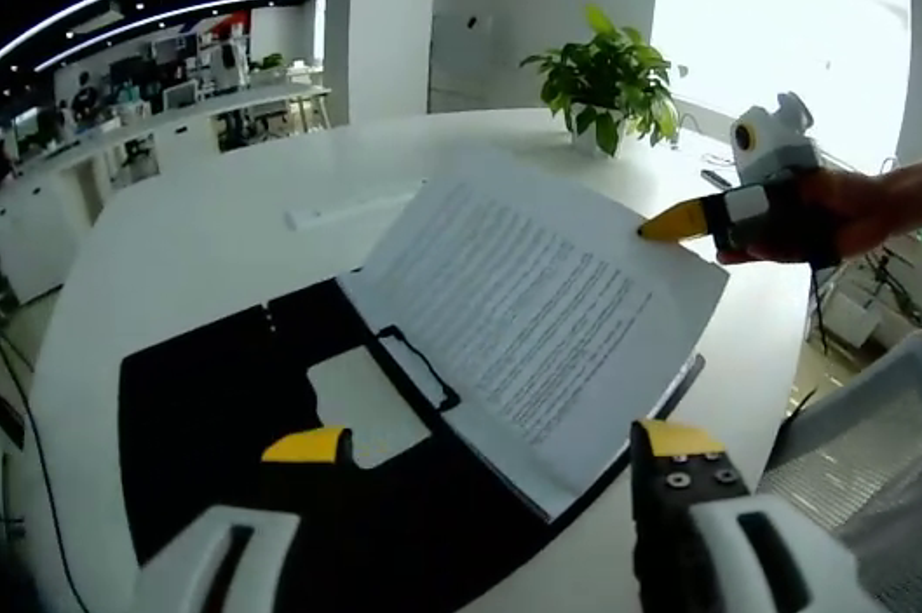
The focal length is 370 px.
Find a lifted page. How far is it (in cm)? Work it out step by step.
Pixel: (528, 316)
Edges: (454, 392), (626, 209)
Size in pixels = √((626 − 454)² + (392 − 209)²) = 251 px
Actual size ≈ 18.5 cm
Depth = focal length × actual size ÷ size in pixels = 370 × 18.5 ÷ 251 = 27.3 cm
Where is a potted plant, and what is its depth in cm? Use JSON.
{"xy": [607, 87], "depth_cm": 73.8}
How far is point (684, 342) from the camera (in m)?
0.204
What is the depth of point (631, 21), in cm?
203.6
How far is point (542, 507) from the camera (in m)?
0.183
